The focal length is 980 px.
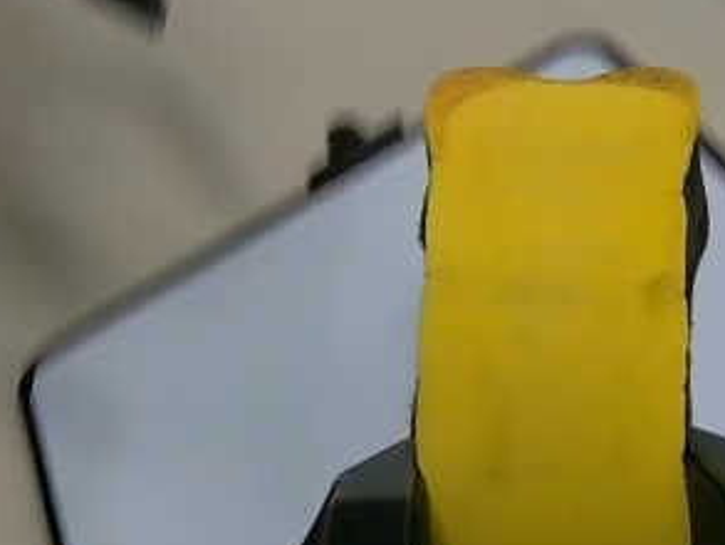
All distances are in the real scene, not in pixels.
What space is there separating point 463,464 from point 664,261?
2.6 centimetres

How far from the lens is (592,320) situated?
0.084m

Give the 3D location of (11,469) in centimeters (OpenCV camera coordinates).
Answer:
(-9.5, 5.4, 27.0)

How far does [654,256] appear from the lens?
8.6 centimetres

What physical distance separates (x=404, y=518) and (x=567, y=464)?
1.6cm

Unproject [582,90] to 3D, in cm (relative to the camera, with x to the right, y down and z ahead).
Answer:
(2.1, -1.8, 9.6)

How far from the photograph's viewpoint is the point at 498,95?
9.6 cm

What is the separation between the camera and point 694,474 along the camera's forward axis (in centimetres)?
8.0

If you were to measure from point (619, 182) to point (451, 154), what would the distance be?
0.053 ft

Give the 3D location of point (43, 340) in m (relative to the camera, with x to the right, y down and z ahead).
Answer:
(-0.097, 0.021, 0.307)

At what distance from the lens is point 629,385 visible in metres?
0.081

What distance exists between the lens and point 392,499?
0.076 metres

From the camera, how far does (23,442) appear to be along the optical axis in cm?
27.8

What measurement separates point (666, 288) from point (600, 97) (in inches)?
0.84

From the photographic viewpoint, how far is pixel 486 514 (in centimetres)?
8.0

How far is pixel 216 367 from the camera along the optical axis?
0.894 ft
